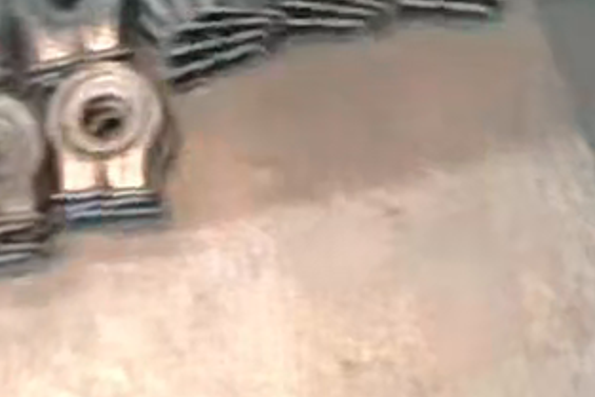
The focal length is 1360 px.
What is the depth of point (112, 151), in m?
1.116
